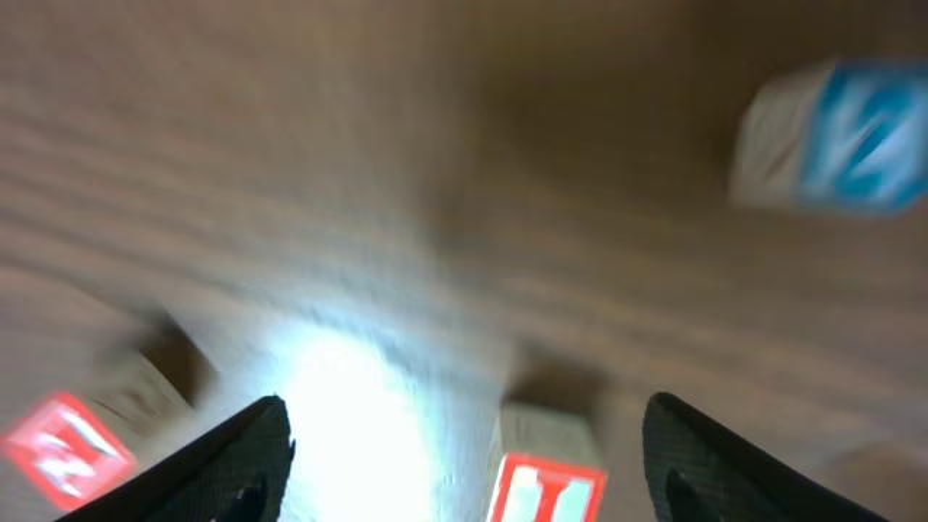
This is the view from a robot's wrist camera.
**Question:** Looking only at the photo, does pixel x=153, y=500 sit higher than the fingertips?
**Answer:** No.

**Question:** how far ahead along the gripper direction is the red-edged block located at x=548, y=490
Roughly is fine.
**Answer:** Around 2 centimetres forward.

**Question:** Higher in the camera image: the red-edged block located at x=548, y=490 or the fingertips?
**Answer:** The fingertips are higher in the camera image.

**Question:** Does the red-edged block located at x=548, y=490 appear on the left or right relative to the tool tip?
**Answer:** That's right.

